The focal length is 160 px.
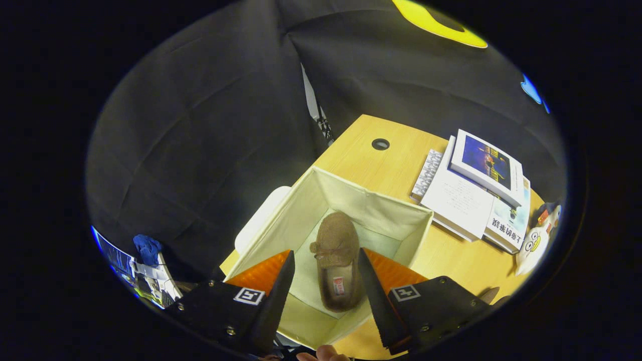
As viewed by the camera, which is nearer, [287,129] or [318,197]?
[318,197]

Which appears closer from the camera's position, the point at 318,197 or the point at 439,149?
the point at 318,197

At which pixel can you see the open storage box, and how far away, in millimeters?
(386, 208), 213 millimeters

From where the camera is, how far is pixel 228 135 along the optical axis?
0.600m

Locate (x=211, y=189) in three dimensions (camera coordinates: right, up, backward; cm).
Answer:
(-55.5, -1.2, -66.4)

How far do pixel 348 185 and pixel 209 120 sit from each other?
64.7 centimetres

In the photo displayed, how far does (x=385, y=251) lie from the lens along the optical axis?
30.3cm

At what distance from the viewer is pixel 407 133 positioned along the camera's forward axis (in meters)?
0.501

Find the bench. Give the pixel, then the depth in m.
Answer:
(396, 166), 0.430 m

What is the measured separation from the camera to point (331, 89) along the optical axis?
25.91 inches

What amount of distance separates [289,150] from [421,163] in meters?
0.687

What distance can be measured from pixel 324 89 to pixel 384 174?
1.972 ft

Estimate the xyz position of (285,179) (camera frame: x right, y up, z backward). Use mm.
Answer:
(-248, 52, -987)

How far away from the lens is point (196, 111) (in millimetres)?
423

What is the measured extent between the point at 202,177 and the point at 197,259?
65.4 cm

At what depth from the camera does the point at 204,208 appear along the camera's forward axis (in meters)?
0.666

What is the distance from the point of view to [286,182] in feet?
3.286

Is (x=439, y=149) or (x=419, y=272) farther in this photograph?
(x=439, y=149)

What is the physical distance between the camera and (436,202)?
26.6cm
